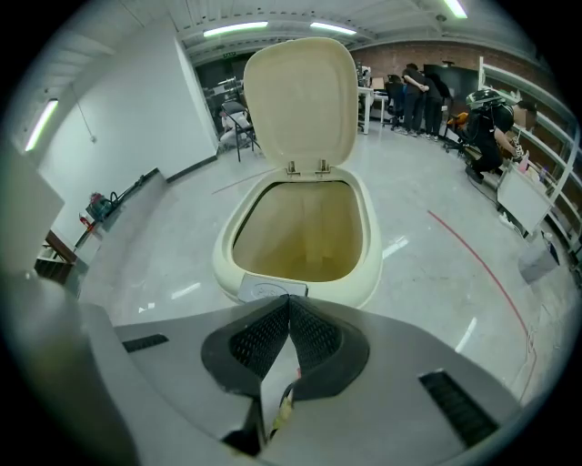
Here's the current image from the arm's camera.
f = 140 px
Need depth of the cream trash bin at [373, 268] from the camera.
0.124 m
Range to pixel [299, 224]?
0.395 m
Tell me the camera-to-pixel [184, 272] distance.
0.604 m
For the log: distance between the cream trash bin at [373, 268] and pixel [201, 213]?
1.161 m
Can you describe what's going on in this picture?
A gripper is held in front of an open cream bin with its lid raised, standing on a shiny pale floor. Behind it is a large workshop-like room with bright ceiling lights, white walls and shelving. A few people in dark clothes are in the background on the right.
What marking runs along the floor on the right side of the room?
A thin red line runs across the pale floor there.
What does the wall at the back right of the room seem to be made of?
Reddish-brown brick.
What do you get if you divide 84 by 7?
Dividing 84 by 7 gives 12.
